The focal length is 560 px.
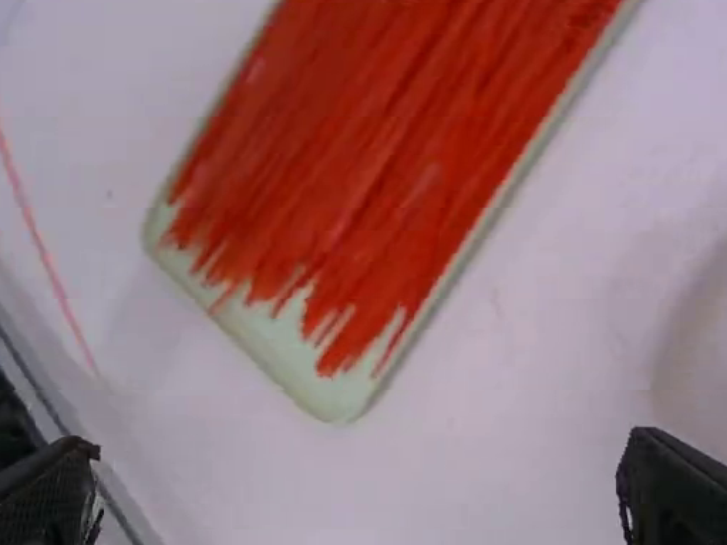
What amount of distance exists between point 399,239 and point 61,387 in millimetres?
346

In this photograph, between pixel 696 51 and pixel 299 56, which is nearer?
pixel 696 51

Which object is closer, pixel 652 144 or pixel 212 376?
pixel 652 144

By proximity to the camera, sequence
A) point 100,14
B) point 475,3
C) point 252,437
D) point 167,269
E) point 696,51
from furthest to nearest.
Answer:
point 100,14 → point 167,269 → point 252,437 → point 475,3 → point 696,51

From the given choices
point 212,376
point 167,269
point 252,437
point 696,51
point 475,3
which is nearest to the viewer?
point 696,51

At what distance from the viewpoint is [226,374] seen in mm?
414

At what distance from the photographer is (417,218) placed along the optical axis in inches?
14.12

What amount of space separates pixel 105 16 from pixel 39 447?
43.9 centimetres

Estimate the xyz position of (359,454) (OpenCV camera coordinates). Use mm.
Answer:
(-3, 114, 353)

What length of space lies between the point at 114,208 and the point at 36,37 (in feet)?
0.982

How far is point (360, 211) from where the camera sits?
379mm

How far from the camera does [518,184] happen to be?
0.339 m

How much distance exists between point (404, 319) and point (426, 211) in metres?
0.070

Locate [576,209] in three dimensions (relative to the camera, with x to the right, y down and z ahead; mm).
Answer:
(122, -36, 320)

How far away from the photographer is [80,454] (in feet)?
0.300

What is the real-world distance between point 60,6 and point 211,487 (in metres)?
0.573

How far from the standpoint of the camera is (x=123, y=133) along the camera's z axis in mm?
529

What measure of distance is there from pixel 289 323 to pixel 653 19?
298 mm

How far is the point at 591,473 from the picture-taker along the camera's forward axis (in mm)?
291

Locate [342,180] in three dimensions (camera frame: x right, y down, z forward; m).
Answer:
(-0.015, -0.065, 0.390)

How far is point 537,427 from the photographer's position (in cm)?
30.7

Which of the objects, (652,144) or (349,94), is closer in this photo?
(652,144)

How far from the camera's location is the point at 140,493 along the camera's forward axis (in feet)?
1.416
